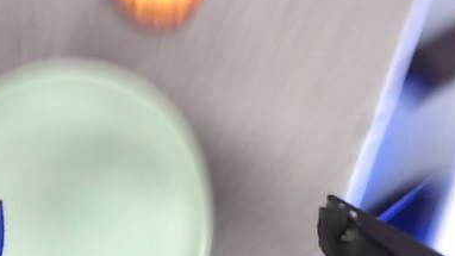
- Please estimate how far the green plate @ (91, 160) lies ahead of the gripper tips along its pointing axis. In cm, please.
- Estimated 21.5 centimeters.
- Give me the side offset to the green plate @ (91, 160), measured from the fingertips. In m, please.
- Roughly 0.050 meters left.
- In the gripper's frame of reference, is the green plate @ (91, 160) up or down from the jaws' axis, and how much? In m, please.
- Move the gripper 0.090 meters down.
